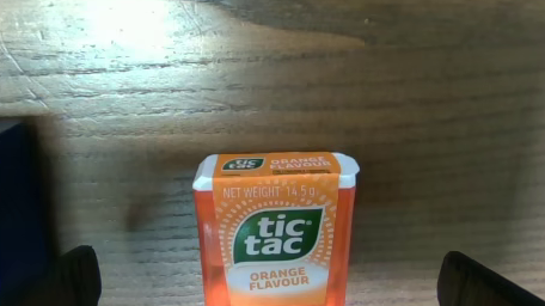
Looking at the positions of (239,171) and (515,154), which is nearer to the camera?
(239,171)

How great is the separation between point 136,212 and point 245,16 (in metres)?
0.059

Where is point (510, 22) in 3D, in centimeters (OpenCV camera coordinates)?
(5.9, -3.3, 9.6)

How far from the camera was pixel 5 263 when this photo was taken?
8.7 cm

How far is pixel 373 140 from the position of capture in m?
0.104

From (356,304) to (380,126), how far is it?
0.188ft

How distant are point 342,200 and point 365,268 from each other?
41 mm

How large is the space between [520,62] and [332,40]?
0.050 meters

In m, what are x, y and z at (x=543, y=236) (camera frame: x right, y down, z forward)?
(0.082, 0.025, 0.120)

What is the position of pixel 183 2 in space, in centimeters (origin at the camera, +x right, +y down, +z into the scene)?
(-2.1, -3.5, 8.7)

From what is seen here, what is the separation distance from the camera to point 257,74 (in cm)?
9.5

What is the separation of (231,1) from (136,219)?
6.3cm

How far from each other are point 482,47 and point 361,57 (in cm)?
3.1

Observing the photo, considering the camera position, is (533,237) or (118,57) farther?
(533,237)

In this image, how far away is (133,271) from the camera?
0.366 ft

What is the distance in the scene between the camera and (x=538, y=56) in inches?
3.93

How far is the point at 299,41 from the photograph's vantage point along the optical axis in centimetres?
9.3

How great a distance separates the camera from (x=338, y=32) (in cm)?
9.3

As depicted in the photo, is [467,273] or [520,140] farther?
[520,140]

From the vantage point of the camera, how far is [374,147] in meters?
0.105

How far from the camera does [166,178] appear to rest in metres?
0.102
